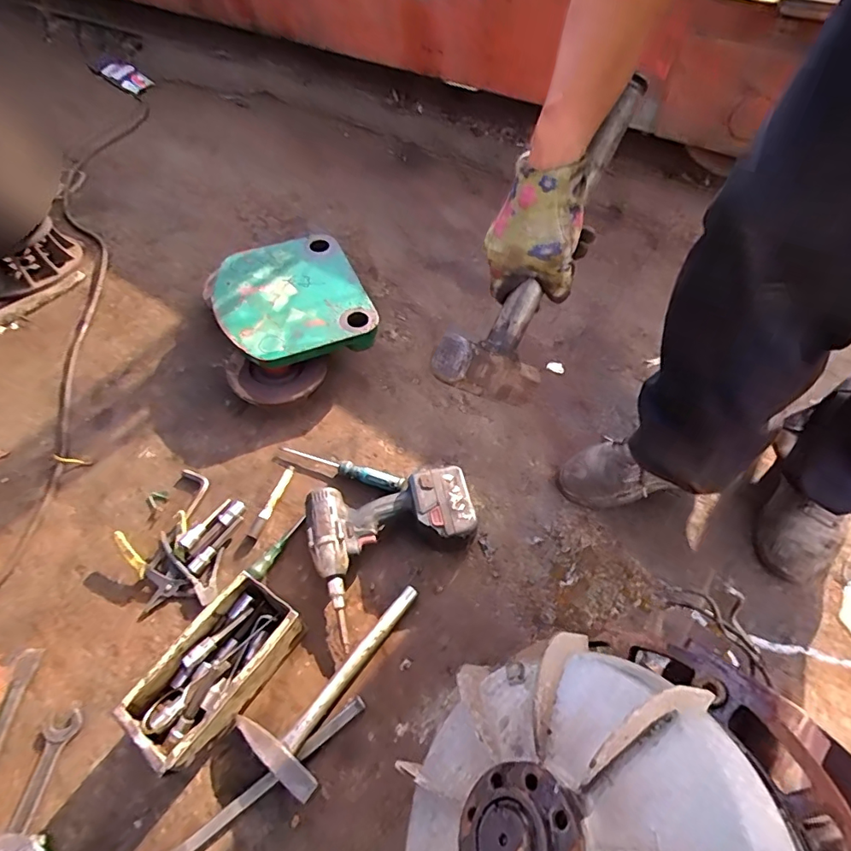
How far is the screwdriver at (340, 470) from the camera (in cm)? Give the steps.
Edge pixels: (280, 450), (405, 487)
Actual size parallel to the image plane: about 21.8 cm
Size in the image = sqrt((405 - 280)^2 + (487 - 450)^2) = 130 px
Focal length: about 500 px
Distance from the camera = focal length * actual size / size in the image = 500 * 21.8 / 130 = 83.8 cm
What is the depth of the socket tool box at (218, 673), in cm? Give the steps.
Edge pixels: (280, 597), (140, 754)
Actual size parallel to the image plane: about 27.0 cm
Size in the image = sqrt((280 - 140)^2 + (754 - 597)^2) = 210 px
Distance from the camera = focal length * actual size / size in the image = 500 * 27.0 / 210 = 64.3 cm
